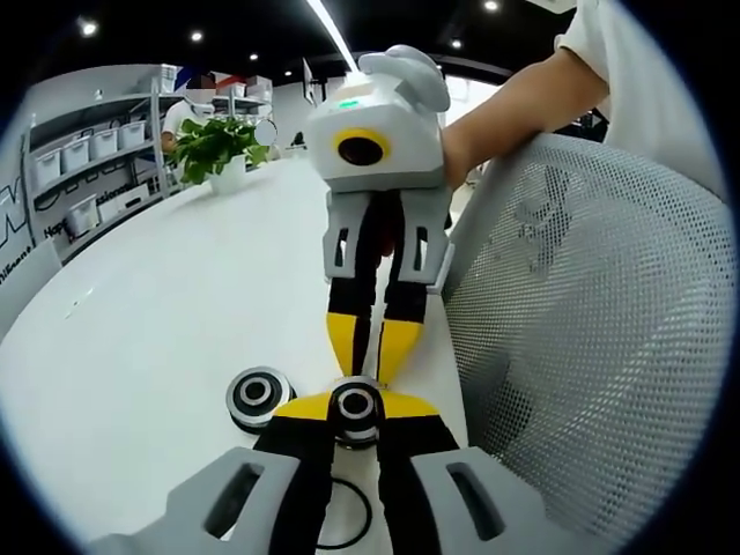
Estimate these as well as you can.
Question: which is deeper point (x=172, y=193) or point (x=234, y=147)
Answer: point (x=172, y=193)

Question: how far between point (x=167, y=185) and point (x=172, y=193)
Answer: about 16.0 cm

Question: how much behind point (x=339, y=397) is point (x=167, y=185)
Answer: about 159.9 cm

